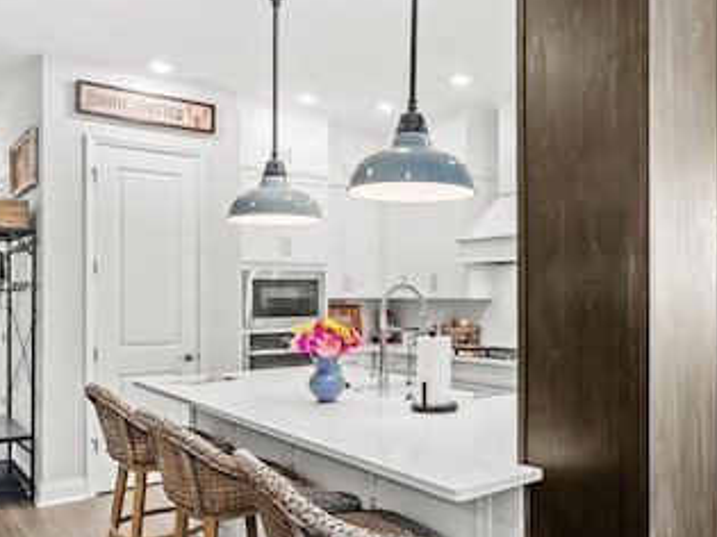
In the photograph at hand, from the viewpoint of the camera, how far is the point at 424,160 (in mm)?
2662

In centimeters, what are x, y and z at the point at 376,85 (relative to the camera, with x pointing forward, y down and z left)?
(523, -130, -15)

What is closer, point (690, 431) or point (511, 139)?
point (690, 431)

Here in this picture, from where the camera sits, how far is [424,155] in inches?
105

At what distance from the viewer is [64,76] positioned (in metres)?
4.86

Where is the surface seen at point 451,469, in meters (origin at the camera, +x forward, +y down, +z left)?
(1.88, 0.53, -0.25)

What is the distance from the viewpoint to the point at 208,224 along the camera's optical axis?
5367 millimetres

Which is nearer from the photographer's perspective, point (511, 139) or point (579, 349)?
point (579, 349)

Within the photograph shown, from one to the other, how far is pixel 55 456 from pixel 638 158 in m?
4.27

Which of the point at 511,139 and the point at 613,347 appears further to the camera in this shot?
the point at 511,139

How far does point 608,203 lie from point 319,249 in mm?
4331

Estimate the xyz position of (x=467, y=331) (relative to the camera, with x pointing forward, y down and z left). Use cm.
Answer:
(589, 51, -91)

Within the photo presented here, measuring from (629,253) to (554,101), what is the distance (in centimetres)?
47

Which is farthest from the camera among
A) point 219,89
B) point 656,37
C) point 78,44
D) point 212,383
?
point 219,89

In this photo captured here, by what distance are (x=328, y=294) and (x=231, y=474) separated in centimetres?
384

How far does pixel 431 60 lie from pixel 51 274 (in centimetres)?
273

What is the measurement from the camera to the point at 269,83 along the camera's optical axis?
17.3 ft

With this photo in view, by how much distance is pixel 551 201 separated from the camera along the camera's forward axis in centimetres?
186

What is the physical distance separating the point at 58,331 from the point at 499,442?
3479mm

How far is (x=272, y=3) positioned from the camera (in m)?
3.85

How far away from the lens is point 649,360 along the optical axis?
1590mm

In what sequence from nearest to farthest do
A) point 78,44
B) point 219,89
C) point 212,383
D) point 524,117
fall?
point 524,117 < point 212,383 < point 78,44 < point 219,89

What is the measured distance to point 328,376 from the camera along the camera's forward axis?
298 centimetres
